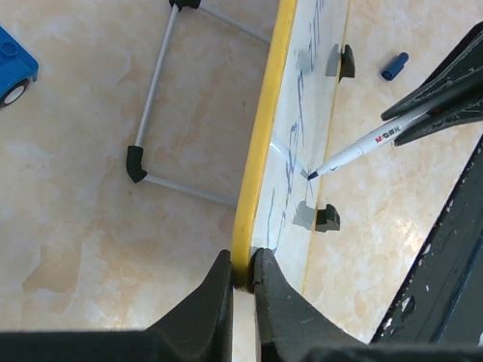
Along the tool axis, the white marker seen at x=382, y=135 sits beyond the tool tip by 0.105 m.
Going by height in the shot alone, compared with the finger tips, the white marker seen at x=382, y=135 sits higher.
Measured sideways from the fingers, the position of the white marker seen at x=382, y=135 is 0.079 m right.
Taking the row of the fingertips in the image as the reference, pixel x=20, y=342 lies below it.
